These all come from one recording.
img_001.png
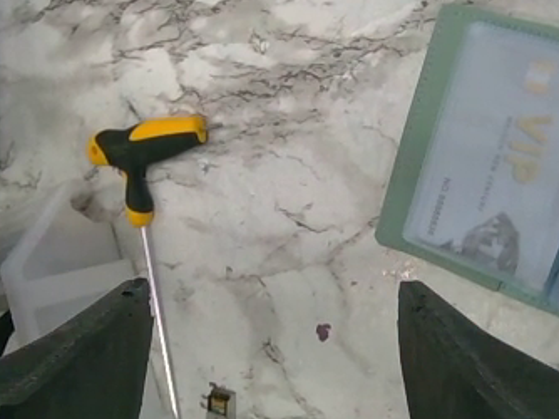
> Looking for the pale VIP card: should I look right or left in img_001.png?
right
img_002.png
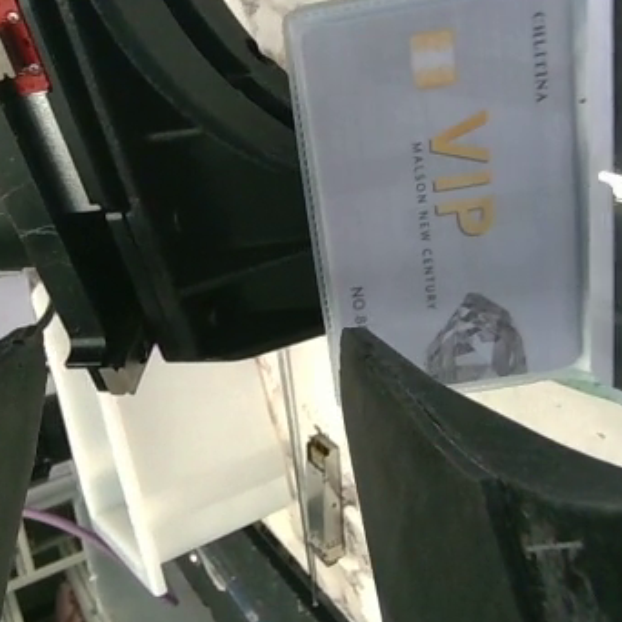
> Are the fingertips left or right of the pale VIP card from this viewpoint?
left
